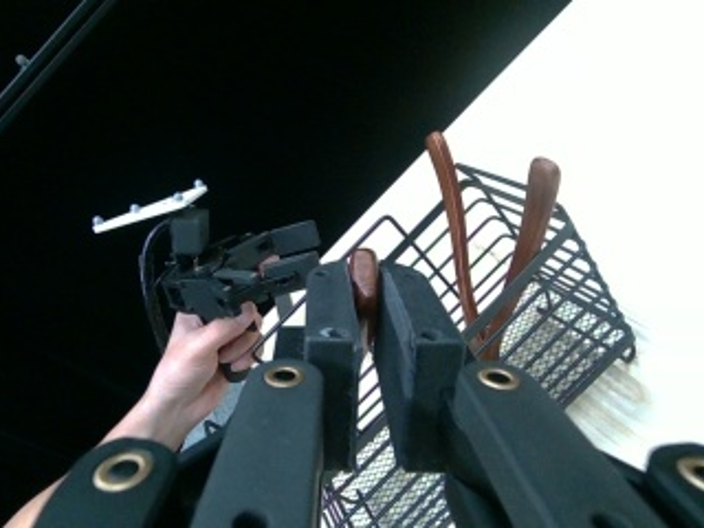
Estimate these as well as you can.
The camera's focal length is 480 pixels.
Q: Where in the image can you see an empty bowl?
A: No empty bowl in this image
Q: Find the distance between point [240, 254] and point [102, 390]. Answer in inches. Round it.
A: Approx. 40 in
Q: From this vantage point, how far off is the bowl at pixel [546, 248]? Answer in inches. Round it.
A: No bowl in view
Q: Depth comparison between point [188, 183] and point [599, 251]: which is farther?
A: Point [188, 183]
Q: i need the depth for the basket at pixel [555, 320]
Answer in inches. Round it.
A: Approx. 13 in
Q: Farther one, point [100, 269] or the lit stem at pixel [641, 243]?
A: Not in the image
